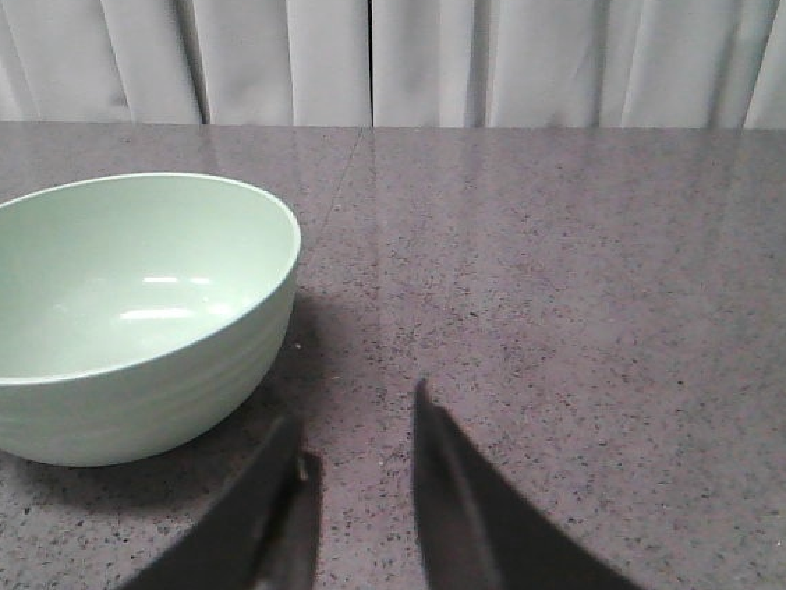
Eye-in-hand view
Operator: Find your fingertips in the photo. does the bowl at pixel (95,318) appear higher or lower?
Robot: Higher
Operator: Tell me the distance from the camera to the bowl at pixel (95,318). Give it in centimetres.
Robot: Approximately 42.6 centimeters
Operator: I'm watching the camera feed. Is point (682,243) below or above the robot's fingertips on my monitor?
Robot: Above
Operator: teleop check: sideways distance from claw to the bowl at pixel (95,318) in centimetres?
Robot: Left: 16.2 centimeters
